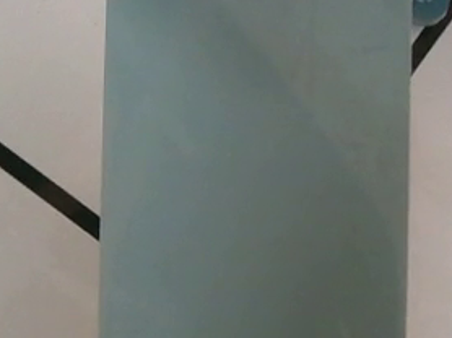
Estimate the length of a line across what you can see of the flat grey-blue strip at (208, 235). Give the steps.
True span ≈ 3.1 cm
Edge pixels: (101, 234), (406, 239)
Span in the image = √((406 − 101)² + (239 − 234)²) = 305 px
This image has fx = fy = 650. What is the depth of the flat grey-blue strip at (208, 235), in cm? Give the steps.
Depth = focal length × true span ÷ span in the image = 650 × 3.1 ÷ 305 = 6.6 cm
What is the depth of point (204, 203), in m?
0.063
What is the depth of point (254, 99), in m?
0.064
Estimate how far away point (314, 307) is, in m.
0.064
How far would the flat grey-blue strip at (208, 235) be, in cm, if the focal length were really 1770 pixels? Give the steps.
Depth = focal length × true span ÷ span in the image = 1770 × 3.1 ÷ 305 = 18.0 cm
